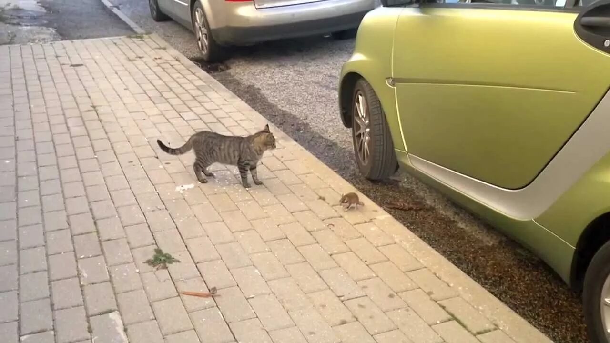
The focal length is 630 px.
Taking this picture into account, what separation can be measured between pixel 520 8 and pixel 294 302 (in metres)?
2.01

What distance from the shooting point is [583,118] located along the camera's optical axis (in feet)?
9.57

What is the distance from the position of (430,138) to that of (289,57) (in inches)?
216

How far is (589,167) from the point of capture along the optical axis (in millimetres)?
2912

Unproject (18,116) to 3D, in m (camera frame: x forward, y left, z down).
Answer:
(6.60, 2.99, -0.58)

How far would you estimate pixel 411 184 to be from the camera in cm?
527

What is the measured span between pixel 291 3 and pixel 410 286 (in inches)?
223

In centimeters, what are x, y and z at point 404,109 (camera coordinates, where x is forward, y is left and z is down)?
(434, -68, -43)

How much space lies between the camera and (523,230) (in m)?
3.40

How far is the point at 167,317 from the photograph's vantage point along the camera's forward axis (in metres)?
3.40

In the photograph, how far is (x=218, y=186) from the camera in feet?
16.8

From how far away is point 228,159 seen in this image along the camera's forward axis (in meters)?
5.07

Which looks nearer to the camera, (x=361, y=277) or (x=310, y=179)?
(x=361, y=277)

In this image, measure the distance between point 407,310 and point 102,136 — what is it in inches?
147

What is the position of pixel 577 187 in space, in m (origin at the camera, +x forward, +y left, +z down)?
(2.99, -1.29, 0.08)

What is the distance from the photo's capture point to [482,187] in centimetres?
373

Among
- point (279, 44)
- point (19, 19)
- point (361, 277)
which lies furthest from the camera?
point (19, 19)

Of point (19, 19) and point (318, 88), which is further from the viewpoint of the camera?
point (19, 19)

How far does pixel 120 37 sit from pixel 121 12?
2.85m

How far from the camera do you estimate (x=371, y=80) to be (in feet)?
15.6

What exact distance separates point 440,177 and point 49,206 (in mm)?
2813

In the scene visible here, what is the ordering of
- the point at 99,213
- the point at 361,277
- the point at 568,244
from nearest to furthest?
the point at 568,244, the point at 361,277, the point at 99,213

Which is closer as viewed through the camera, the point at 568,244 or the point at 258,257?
the point at 568,244
